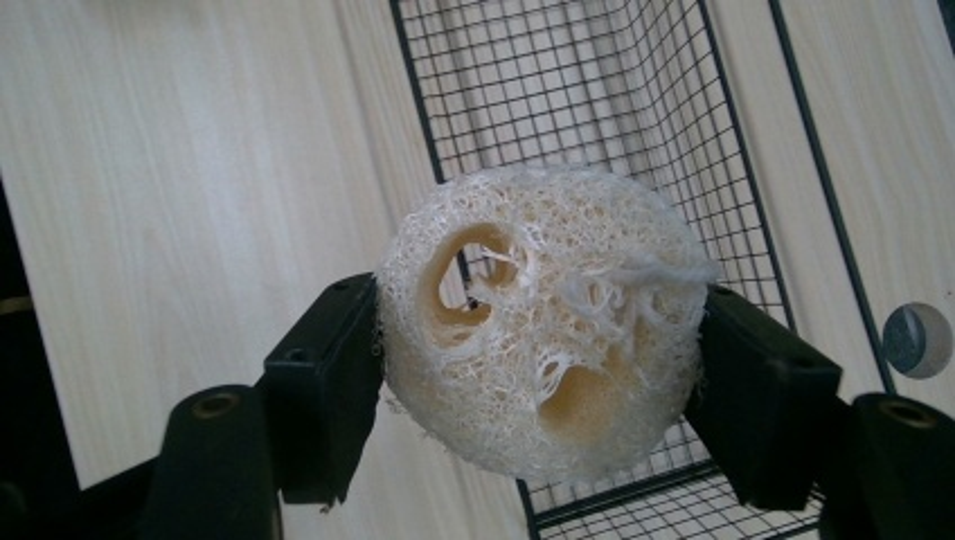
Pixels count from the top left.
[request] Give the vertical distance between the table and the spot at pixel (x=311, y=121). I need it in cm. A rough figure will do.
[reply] 0 centimetres
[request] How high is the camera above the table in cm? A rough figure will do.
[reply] 30 centimetres
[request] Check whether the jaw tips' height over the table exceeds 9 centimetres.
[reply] yes
